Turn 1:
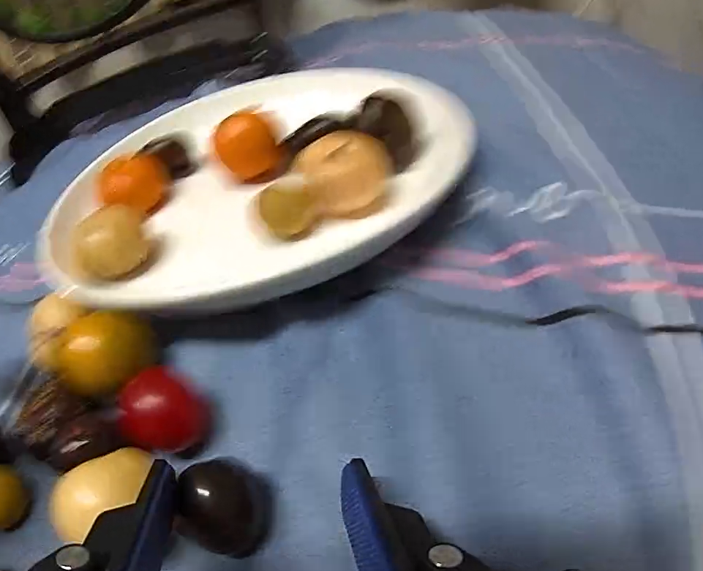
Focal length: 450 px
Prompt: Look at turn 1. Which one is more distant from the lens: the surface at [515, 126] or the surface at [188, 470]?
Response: the surface at [515, 126]

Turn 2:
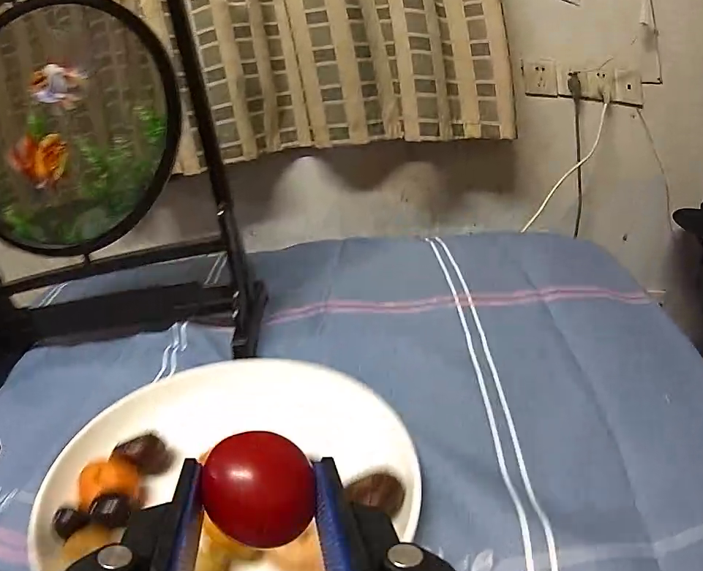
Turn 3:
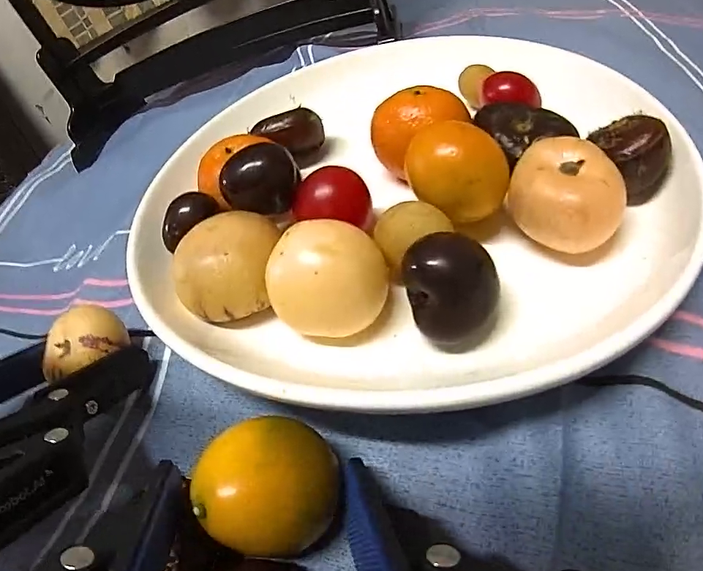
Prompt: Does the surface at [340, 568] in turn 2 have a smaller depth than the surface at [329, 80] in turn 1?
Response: yes

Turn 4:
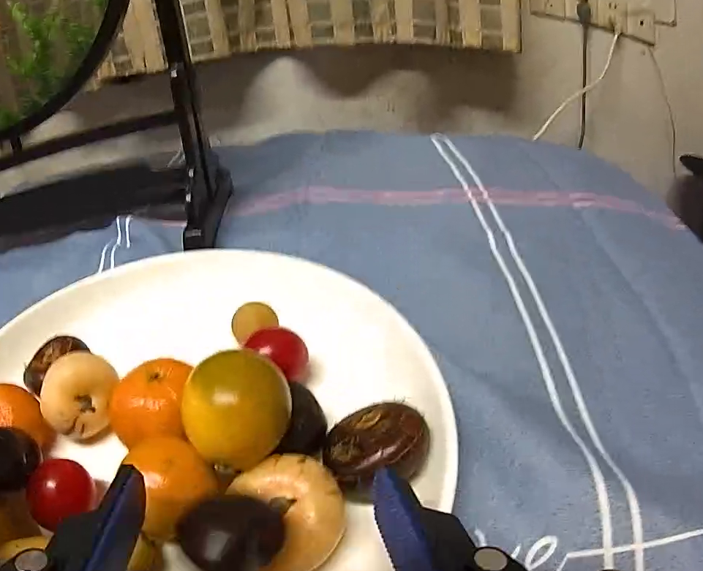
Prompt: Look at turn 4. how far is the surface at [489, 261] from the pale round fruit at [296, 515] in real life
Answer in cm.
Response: 20.4 cm

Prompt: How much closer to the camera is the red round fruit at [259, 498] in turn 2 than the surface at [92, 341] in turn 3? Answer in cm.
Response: 5.4 cm

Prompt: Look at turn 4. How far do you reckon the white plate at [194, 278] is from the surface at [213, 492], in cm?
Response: 15.1 cm

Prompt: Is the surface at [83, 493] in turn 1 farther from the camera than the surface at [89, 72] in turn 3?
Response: no

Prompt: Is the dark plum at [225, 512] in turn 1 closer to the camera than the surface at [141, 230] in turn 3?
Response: yes

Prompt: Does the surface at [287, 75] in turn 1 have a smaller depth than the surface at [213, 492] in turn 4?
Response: no

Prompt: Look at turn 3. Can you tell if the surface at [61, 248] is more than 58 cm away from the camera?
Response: no

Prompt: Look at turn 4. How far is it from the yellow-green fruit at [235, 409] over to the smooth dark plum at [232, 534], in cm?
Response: 4.1 cm

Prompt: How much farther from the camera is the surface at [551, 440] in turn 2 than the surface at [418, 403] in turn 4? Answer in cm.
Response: 9.6 cm

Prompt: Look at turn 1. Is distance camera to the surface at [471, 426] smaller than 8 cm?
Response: no

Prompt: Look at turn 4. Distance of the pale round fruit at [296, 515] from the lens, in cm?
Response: 12.9 cm

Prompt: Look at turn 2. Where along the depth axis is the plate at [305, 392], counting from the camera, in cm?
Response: 33.2 cm

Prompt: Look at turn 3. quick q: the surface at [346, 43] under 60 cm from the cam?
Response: yes

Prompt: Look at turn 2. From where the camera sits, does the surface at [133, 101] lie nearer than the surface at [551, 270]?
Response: yes

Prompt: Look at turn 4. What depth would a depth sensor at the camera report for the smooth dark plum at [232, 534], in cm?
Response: 10.8 cm

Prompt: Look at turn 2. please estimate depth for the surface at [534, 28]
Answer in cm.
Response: 87.4 cm

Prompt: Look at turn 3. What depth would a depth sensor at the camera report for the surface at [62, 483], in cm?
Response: 8.8 cm

